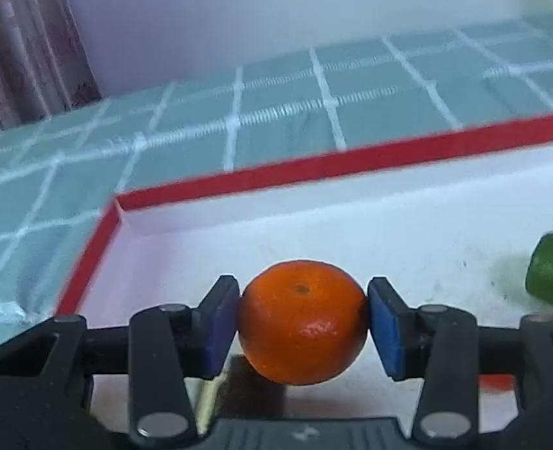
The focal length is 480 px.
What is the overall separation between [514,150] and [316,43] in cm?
86.9

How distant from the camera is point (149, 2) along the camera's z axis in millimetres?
1073

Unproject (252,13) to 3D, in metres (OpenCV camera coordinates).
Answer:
(-0.059, -0.485, 1.039)

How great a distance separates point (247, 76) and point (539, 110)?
1.049 feet

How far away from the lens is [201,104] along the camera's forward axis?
491 mm

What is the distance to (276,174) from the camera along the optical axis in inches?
11.39

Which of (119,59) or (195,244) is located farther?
(119,59)

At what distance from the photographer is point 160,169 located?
0.391 m

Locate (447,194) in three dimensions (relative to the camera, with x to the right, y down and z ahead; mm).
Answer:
(101, -17, 275)

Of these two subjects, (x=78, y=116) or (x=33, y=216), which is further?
(x=78, y=116)

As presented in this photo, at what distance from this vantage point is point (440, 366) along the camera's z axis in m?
0.077

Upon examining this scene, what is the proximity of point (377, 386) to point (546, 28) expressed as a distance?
0.505 metres

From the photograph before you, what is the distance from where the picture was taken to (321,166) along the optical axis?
28.5 centimetres

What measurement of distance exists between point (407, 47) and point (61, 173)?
395 millimetres

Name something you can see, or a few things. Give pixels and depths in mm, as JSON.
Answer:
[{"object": "red-walled tray", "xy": [338, 156], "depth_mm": 282}, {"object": "orange mandarin", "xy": [302, 322], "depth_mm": 132}]

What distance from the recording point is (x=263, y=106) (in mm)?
452

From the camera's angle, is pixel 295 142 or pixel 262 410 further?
pixel 295 142

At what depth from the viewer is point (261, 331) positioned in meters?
0.135
